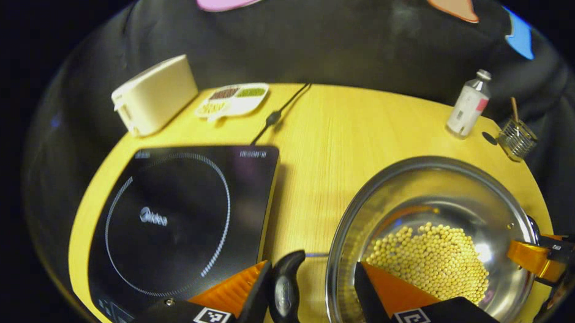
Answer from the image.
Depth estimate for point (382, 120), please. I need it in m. 0.339m
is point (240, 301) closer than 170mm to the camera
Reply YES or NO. YES
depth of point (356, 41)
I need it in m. 0.347m
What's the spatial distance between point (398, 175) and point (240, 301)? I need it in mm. 169mm
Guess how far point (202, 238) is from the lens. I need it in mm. 154mm
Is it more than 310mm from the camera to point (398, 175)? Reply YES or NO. NO
